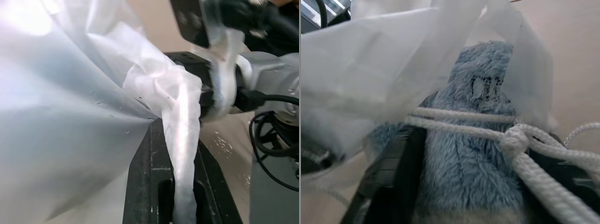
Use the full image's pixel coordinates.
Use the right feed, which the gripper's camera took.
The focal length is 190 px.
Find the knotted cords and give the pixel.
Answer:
[514, 140]

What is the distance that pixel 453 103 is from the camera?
0.080 m

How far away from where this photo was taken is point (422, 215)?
0.213 ft

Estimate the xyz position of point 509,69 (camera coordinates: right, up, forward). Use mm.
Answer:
(27, 19, 80)

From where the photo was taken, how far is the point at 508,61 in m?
0.082

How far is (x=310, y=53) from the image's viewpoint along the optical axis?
0.090m

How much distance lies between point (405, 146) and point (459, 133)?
0.020 metres

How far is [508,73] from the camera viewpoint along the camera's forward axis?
80mm

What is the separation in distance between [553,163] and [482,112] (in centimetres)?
3.1

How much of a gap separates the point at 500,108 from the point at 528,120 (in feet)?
0.046

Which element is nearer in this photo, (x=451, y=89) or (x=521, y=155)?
(x=521, y=155)

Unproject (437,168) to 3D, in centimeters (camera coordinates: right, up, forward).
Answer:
(-0.4, -2.0, 6.5)

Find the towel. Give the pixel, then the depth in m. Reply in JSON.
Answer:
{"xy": [474, 154], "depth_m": 0.064}

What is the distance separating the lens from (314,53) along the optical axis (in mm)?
89

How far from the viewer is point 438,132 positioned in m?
0.071

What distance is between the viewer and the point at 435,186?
0.064 metres

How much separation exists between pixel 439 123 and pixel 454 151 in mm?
13

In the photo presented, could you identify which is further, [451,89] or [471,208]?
[451,89]
